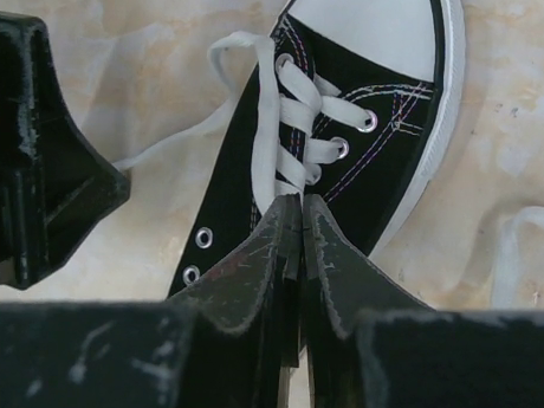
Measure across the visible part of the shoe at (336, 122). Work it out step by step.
Real size ~ 9.3 cm
Edge pixels: (235, 106), (448, 141)
Size in the image = sqrt((448 - 235)**2 + (141 - 106)**2) = 216 px
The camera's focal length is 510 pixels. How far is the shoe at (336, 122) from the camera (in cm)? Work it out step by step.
Distance from the camera = focal length * real size / size in the image = 510 * 9.3 / 216 = 22.0 cm
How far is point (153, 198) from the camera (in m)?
0.268
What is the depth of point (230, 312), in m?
0.070
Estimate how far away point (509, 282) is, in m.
0.218
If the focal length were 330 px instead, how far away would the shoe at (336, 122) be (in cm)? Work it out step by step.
Distance from the camera = focal length * real size / size in the image = 330 * 9.3 / 216 = 14.2 cm
